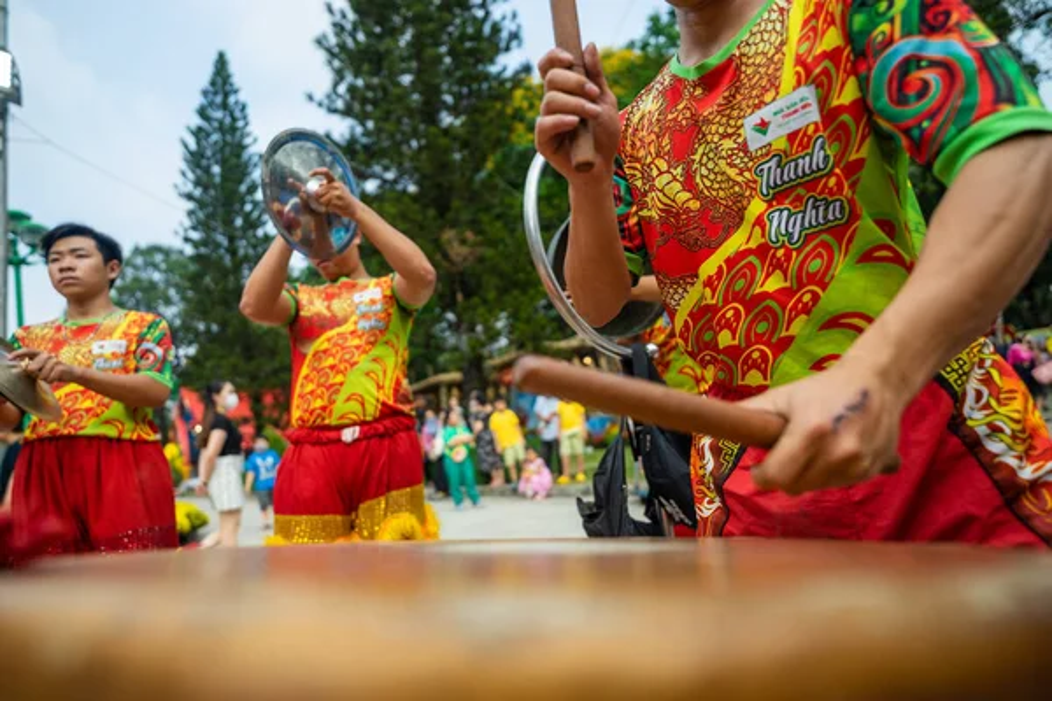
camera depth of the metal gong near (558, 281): 86.0 in
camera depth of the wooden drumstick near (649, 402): 49.9 in
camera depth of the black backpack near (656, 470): 100.1 in
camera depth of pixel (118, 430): 141.0 in
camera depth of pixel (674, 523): 100.2 in
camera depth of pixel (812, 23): 68.4 in
